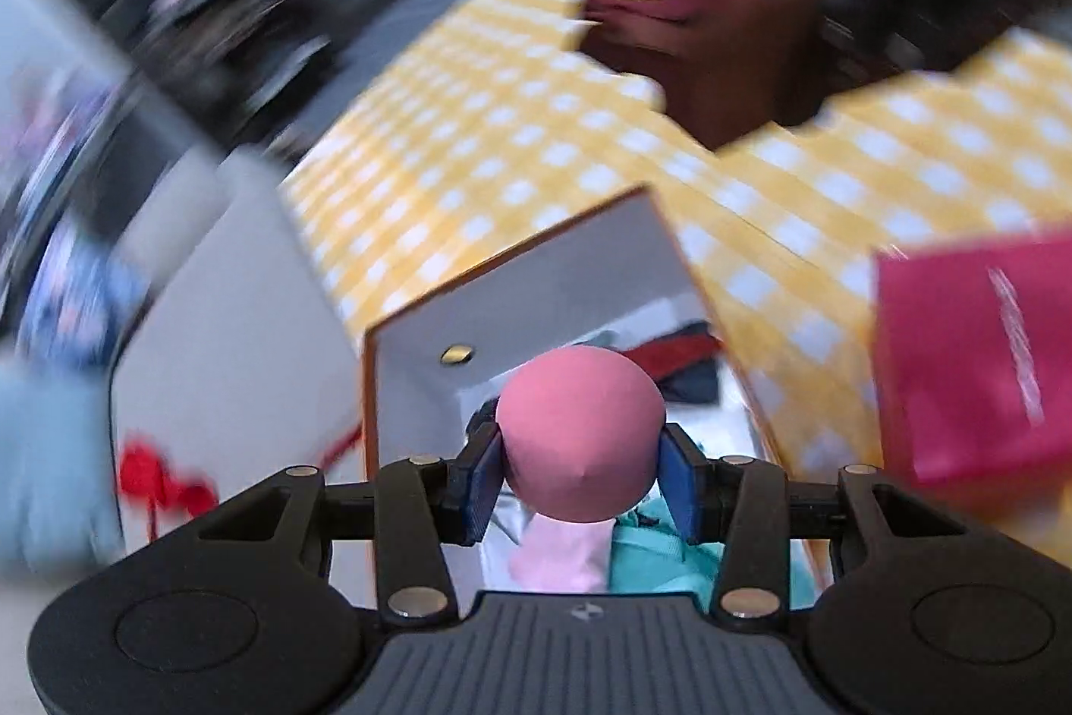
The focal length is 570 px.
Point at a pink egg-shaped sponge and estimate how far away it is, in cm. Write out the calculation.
Position in the image: (581, 414)
Opposite edges: (497, 420), (657, 447)
Size in pixels = √((657 − 497)² + (447 − 420)²) = 162 px
Real size ≈ 3.9 cm
Distance from the camera = focal length × real size / size in pixels = 570 × 3.9 / 162 = 13.7 cm
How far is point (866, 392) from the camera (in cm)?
28.6
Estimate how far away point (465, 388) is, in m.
0.40
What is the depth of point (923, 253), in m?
0.19
